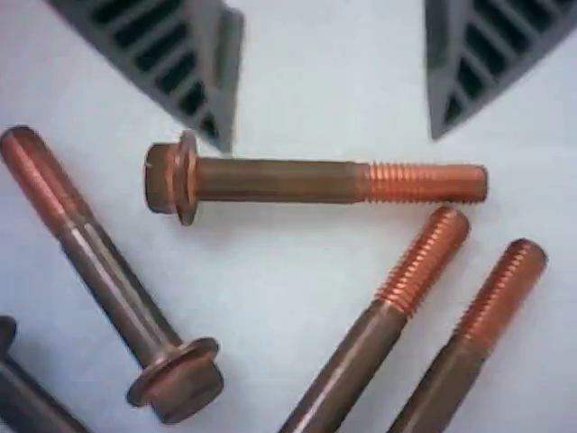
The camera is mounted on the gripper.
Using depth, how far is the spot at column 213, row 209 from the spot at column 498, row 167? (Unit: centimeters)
roughly 13 cm

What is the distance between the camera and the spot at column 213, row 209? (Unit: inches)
Depth: 7 in.

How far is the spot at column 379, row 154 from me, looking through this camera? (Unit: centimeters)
Its depth is about 19 cm.

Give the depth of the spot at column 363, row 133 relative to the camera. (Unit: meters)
Somewhere near 0.19 m.

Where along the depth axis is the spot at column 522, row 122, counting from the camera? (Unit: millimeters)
Maybe 189 mm.

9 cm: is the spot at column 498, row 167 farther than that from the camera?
Yes.

